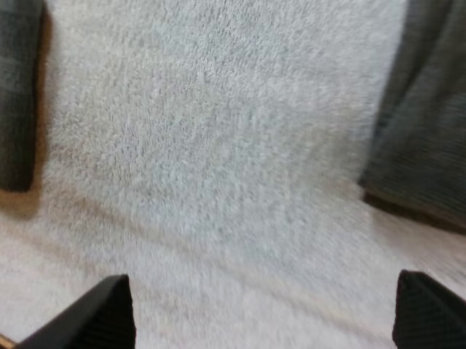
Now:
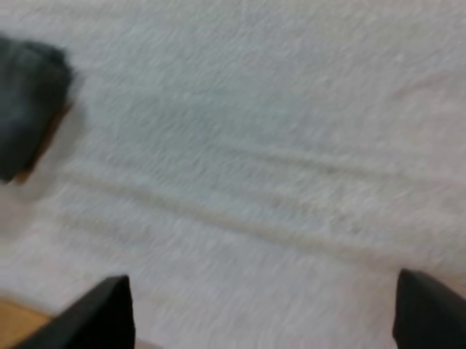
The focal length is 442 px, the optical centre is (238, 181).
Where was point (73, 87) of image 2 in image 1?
[54, 78]
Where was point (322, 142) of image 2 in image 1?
out of view
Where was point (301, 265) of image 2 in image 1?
out of view
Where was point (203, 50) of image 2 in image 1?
[273, 22]
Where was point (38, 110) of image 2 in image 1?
[10, 117]
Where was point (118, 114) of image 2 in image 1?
[132, 129]
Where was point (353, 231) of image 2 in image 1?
out of view
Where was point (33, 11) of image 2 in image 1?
out of view
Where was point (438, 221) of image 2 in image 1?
out of view
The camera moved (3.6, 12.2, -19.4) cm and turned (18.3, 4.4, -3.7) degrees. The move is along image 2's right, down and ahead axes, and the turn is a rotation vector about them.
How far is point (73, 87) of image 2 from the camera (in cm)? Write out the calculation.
In image 1: (54, 78)
Lens distortion: small
Corrected for the turn = (54, 78) rotated by (-18.3, -4.4, 3.7) degrees = (21, 207)
Shift in y = 207 - 87 = 120 px
Pixels from centre = 207 - 181 = 26 px
Depth = (focal length * move down - pixels from centre * move ahead) / shift = (442 * 12.2 - 26 * (-19.4)) / 120 = (5392.4 - (-504.4)) / 120 = 5896.8 / 120 = 49.1 cm
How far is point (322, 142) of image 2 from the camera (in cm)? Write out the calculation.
In image 1: out of view, so can't triangulate
Depth: about 38.1 cm
